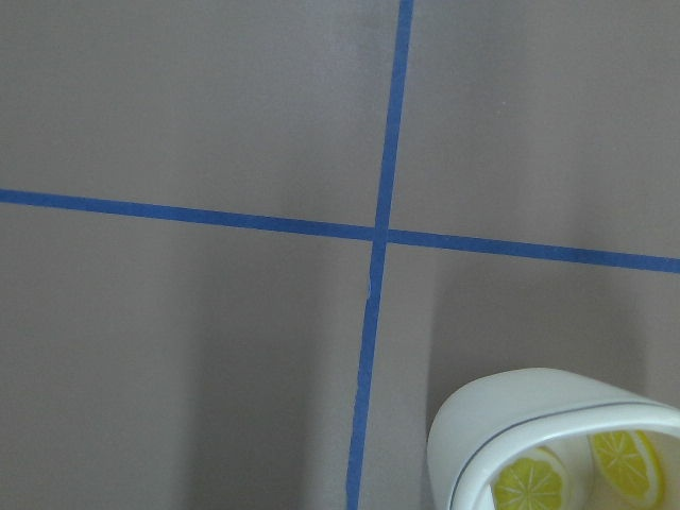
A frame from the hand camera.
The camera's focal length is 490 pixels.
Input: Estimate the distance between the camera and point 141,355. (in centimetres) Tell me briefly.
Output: Estimated at 36.1 cm.
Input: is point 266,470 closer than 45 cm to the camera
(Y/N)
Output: Y
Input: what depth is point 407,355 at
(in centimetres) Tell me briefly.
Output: Close to 35.1 cm.
